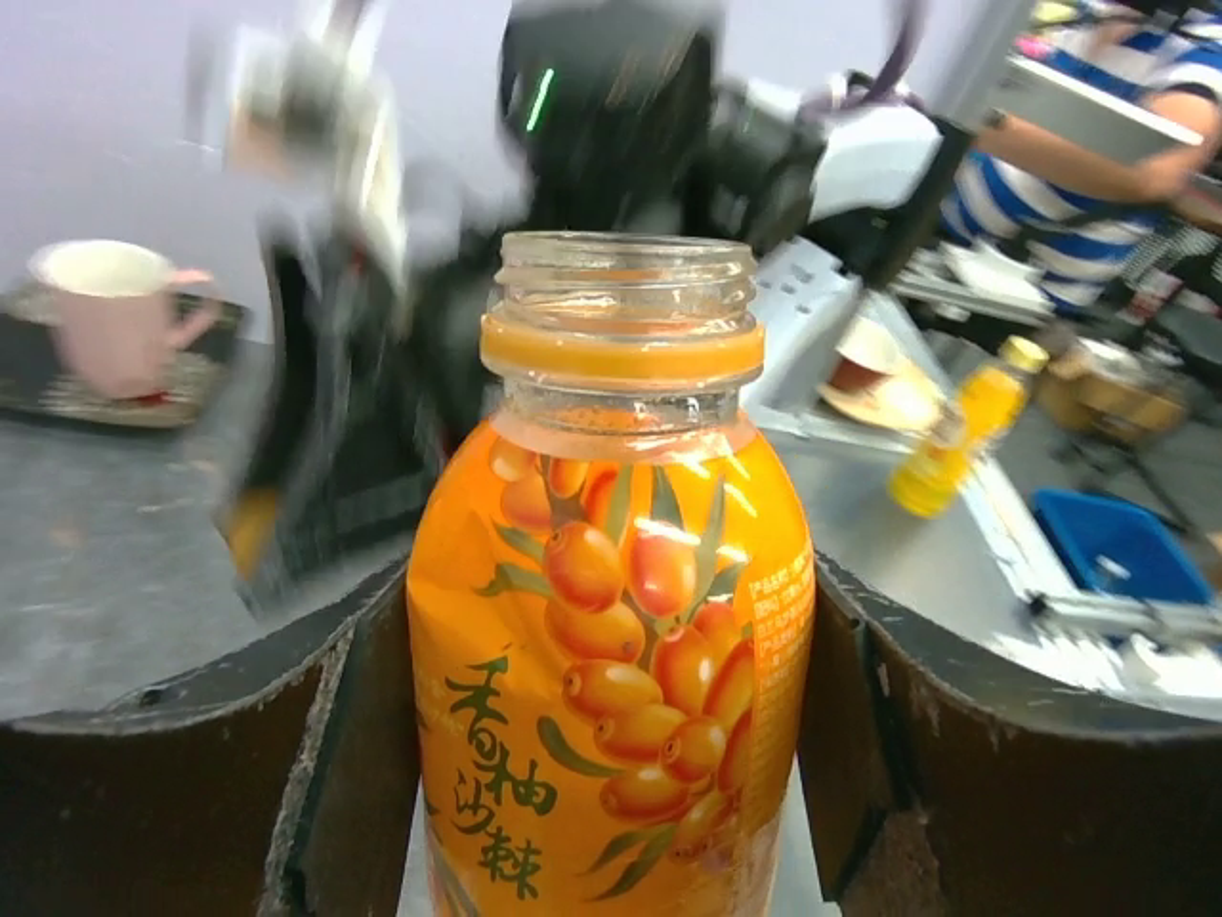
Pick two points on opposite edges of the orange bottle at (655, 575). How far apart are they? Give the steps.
Physical size ~ 5.8 cm
Endpoints: (409, 575), (812, 575)
Size in pixels = 812 - 409 = 403 px
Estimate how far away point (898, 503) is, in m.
0.848
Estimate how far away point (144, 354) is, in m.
0.609
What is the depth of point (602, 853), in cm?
9.9
